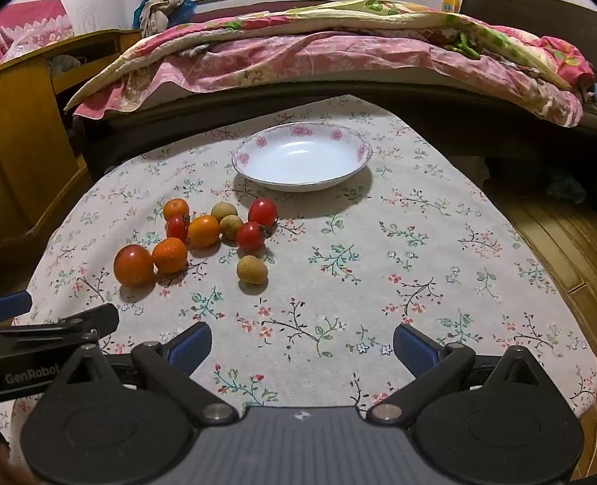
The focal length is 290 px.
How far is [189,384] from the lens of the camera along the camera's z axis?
0.06 metres

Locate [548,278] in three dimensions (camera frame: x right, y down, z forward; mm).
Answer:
(272, 35, 224)

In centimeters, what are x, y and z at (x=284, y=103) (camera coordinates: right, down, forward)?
(-2.7, -26.2, 50.2)

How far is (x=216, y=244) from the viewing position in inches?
11.75

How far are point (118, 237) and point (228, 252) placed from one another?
5.84 inches

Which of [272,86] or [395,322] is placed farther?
[272,86]

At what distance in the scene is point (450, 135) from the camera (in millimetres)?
600

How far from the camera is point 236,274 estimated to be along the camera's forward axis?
26.7 cm

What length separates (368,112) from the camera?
514 millimetres

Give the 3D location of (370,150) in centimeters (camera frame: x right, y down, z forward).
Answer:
(9.2, -11.9, 35.2)

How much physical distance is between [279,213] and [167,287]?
0.15 metres

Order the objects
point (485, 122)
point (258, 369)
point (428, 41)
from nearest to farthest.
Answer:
point (258, 369) < point (428, 41) < point (485, 122)

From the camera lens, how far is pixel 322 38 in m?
0.47

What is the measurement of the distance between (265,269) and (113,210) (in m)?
0.28

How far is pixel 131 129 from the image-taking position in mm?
467

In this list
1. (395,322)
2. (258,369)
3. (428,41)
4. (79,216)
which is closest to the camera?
(258,369)

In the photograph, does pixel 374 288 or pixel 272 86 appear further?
pixel 272 86

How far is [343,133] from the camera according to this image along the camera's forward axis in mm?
408

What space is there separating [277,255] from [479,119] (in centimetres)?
64.9

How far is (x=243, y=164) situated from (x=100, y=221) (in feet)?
0.73

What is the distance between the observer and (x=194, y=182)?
1.278 feet

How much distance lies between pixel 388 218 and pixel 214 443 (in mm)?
298

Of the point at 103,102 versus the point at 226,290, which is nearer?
the point at 226,290
